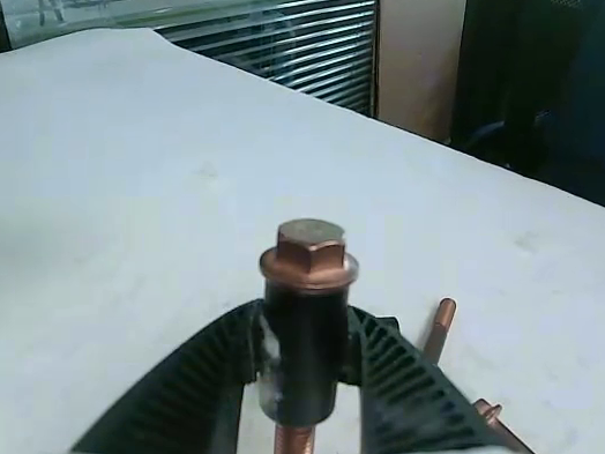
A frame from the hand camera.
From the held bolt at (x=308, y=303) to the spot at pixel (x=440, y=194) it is 33 centimeters.
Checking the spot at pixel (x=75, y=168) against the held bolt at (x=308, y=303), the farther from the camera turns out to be the spot at pixel (x=75, y=168).
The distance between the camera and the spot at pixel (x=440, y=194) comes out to 41 centimeters.
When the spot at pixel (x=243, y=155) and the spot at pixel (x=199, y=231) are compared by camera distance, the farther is the spot at pixel (x=243, y=155).
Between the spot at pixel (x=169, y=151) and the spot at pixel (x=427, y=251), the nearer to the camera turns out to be the spot at pixel (x=427, y=251).
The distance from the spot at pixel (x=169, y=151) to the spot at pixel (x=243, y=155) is 6 centimeters.
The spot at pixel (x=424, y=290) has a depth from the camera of 31 centimeters.
